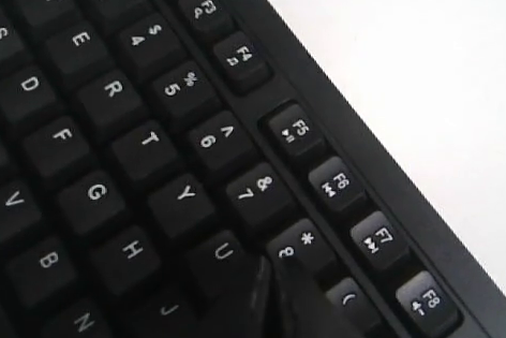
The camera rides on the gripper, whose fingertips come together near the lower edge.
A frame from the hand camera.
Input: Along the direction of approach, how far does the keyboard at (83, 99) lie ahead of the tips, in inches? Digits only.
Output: 1.9
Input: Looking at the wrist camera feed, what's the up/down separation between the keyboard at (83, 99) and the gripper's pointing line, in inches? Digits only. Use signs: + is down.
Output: -1.6
